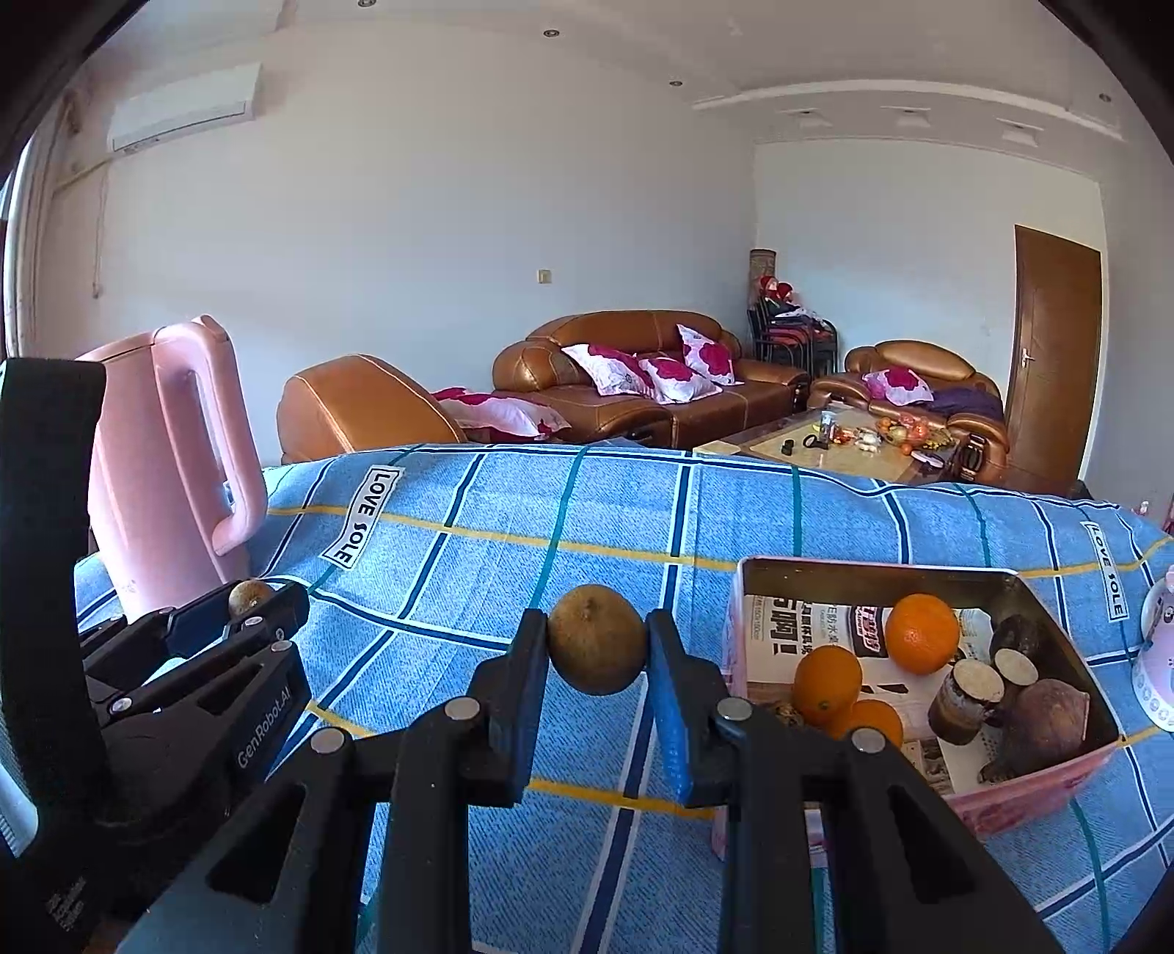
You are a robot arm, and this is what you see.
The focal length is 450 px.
Q: With the gripper opened to 3 inches, will the brown fruit near column 596, row 637 fit between the fingers?
A: yes
Q: For this image, determine the depth of the brown fruit near column 596, row 637. I need it in inches.
A: 4.2 inches
